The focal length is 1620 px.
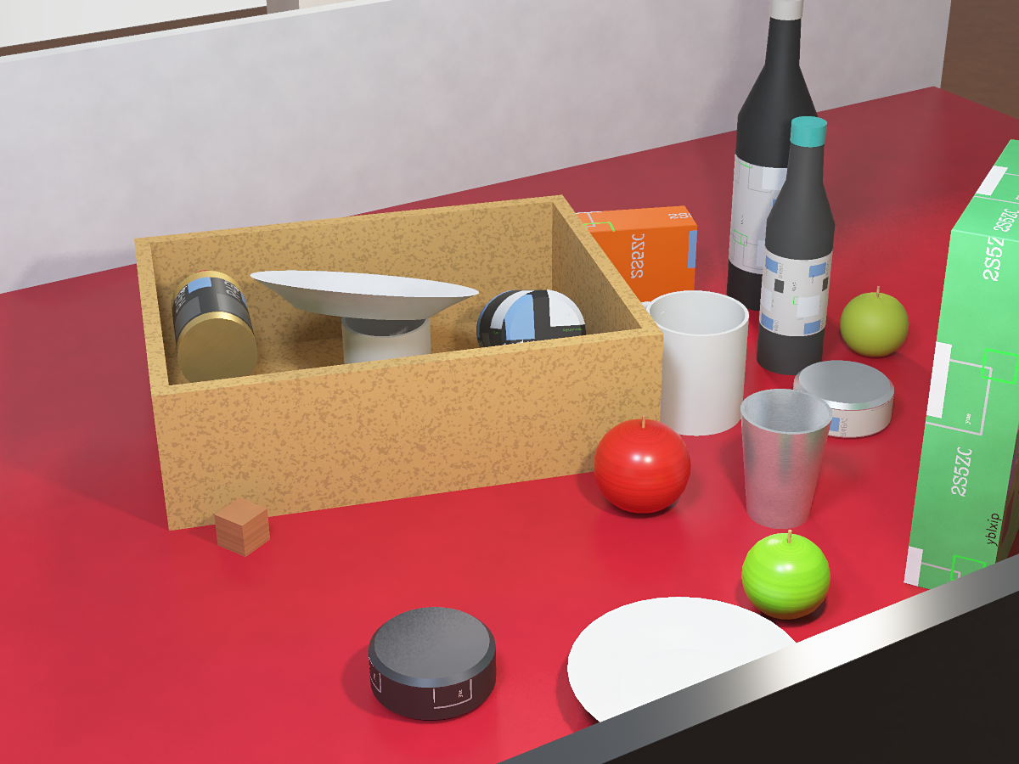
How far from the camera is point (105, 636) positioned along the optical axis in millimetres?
1145

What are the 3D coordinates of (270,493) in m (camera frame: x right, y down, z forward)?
(-0.187, 0.087, 1.267)

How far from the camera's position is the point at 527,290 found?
1395mm

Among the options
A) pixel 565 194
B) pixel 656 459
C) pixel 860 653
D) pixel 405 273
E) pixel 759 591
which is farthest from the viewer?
pixel 565 194

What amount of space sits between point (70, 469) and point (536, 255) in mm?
481

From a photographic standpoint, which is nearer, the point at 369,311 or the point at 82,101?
the point at 369,311

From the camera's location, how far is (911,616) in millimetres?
681

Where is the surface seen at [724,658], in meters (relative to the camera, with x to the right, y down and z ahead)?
(0.148, 0.190, 1.112)

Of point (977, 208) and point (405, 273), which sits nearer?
point (977, 208)

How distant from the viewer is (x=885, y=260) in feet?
5.552

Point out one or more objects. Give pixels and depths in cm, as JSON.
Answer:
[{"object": "mug", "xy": [700, 360], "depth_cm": 134.6}]

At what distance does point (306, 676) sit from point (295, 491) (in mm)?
205

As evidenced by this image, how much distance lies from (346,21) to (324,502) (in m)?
0.636

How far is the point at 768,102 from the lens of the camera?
1.499 m

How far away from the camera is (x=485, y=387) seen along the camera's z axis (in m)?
1.269

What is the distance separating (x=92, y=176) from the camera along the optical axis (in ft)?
5.364

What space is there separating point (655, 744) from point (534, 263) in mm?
971

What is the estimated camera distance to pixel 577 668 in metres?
1.077
